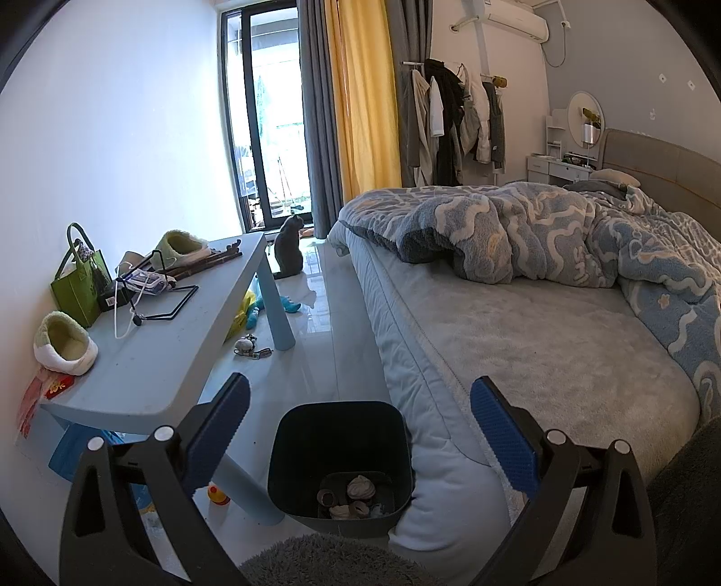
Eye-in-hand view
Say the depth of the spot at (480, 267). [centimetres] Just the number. 44.8
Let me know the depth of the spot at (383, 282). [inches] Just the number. 24.9
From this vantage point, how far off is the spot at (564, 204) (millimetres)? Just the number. 471
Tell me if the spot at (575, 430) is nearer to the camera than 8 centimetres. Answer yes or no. No.
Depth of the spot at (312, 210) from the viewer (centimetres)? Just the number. 198.8
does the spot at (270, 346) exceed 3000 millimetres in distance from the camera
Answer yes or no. No.
